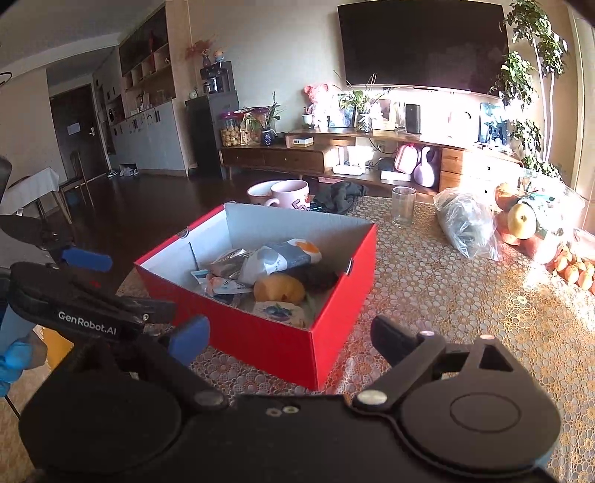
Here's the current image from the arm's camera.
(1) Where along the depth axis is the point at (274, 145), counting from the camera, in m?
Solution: Roughly 2.22 m.
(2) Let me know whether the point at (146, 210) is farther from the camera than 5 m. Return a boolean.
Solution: False
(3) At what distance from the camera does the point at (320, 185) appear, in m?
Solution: Roughly 2.27 m.
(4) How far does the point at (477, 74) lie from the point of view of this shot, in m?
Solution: Roughly 1.18 m.
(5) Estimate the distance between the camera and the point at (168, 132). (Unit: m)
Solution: Roughly 2.96 m.
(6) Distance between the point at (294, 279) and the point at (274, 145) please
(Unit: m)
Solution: Roughly 2.07 m.
